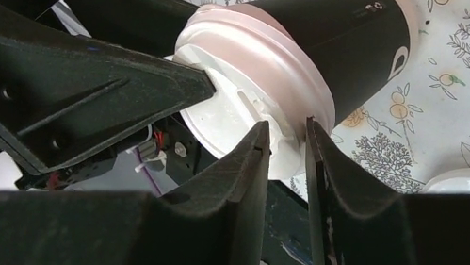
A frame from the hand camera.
[request] Determine the left-right offset of the white lid at <264, 77> from the fingertips. [m] Positive means right.
[reply] -0.009
[request] How far forward until the jaws are level with the white lid at <264, 77>? [m]
[reply] 0.015
